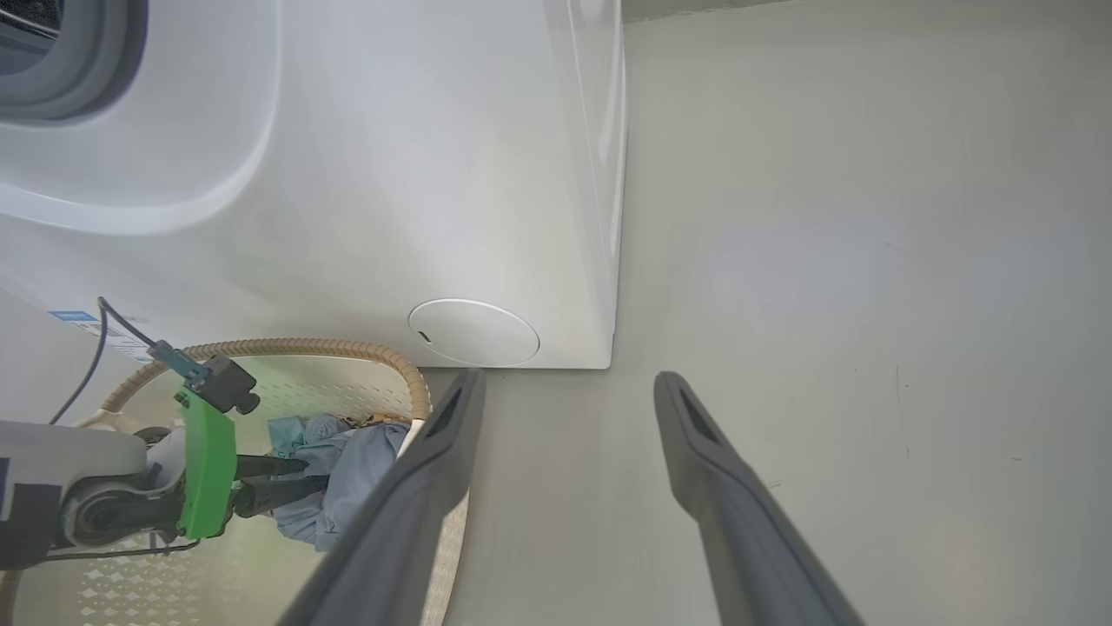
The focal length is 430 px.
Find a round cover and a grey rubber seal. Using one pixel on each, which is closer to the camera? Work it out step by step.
Round cover: at (473, 333), depth ≈ 33.0 cm
Grey rubber seal: at (96, 61), depth ≈ 19.0 cm
Compare the depths: 19.0 < 33.0
Closer to the camera: grey rubber seal
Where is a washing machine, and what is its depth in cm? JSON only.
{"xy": [391, 175], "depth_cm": 21.1}
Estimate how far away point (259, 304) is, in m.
0.334
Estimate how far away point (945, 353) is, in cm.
33.0
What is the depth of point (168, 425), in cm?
32.8
